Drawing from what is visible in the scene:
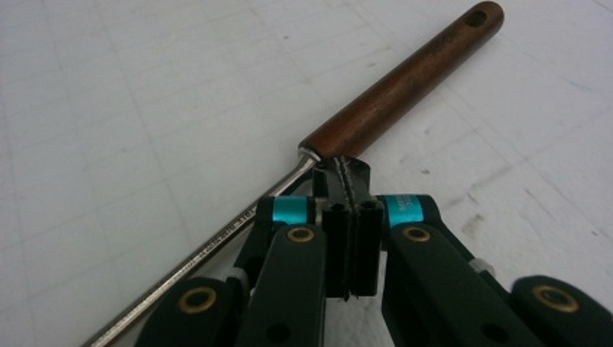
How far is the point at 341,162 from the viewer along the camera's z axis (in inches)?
3.78

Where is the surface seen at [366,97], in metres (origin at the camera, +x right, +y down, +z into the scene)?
(0.023, -0.029, 0.118)

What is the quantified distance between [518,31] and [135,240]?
202 millimetres

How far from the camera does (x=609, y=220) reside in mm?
109

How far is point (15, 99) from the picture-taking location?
132mm

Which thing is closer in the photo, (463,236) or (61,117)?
(463,236)

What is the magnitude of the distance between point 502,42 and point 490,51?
0.010 m

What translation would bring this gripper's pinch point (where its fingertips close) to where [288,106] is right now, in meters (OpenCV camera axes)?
(-0.016, -0.037, 0.021)

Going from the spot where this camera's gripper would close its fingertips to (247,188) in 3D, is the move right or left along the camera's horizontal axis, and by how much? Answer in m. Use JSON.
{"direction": "left", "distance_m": 0.030}

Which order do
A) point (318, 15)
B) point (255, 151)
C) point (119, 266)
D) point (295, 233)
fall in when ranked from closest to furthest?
point (295, 233) < point (119, 266) < point (255, 151) < point (318, 15)

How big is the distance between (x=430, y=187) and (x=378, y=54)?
73 mm

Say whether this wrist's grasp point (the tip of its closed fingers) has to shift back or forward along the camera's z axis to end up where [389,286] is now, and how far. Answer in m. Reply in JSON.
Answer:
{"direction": "back", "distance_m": 0.041}

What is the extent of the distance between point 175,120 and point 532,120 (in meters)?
0.150

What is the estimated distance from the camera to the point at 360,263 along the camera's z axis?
7.8 cm

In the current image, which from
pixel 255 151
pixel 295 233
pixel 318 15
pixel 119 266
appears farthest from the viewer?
pixel 318 15

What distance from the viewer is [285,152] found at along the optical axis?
4.81 inches

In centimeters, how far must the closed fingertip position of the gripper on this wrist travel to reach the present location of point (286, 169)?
1.9

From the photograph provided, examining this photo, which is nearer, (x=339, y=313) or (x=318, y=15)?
(x=339, y=313)

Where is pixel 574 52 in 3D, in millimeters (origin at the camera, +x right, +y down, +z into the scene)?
(133, -60, 154)

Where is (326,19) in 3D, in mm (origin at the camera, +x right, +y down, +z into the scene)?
(11, -81, 163)

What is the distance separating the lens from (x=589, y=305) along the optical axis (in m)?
0.054

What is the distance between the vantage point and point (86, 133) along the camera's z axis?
0.408 ft

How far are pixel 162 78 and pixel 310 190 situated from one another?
3.54 inches

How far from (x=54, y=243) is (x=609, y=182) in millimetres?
198

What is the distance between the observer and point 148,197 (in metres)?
0.112

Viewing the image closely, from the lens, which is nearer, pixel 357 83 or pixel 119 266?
pixel 119 266

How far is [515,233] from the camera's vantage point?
0.350ft
